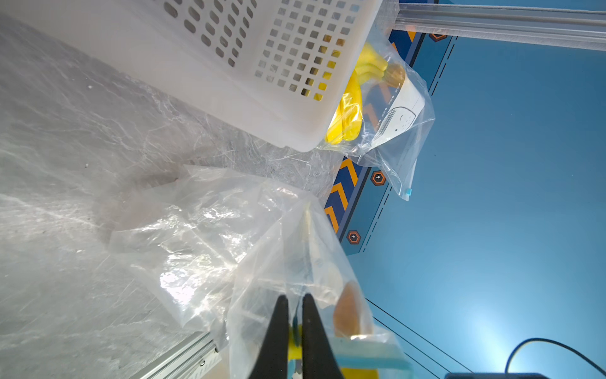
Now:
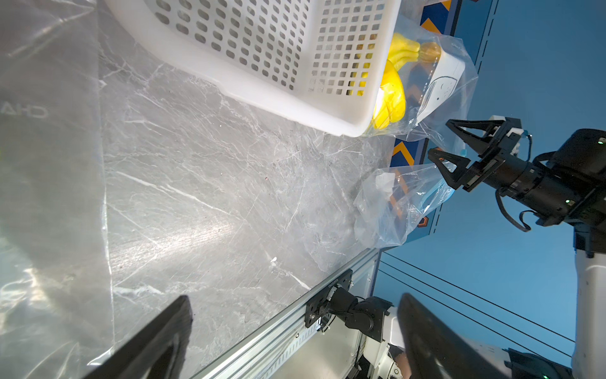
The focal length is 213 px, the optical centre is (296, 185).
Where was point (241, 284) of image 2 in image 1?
[115, 321]
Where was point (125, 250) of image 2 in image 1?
out of view
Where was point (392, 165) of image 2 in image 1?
[337, 179]
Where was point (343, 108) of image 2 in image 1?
[295, 109]
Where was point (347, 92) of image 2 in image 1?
[303, 91]
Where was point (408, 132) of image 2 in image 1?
[360, 156]
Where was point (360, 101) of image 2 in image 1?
[317, 107]
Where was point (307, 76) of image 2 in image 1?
[256, 54]
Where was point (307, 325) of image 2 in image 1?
[217, 349]
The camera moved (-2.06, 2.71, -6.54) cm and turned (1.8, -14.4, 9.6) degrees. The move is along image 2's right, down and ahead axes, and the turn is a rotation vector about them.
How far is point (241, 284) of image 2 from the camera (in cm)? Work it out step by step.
Match in image 1: (115, 321)
Lens distortion: small, but non-square pixels can throw off triangulation
Estimated depth: about 32.3 cm
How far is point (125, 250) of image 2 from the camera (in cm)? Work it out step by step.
Match in image 1: out of view, so can't triangulate
Estimated depth: about 20.2 cm
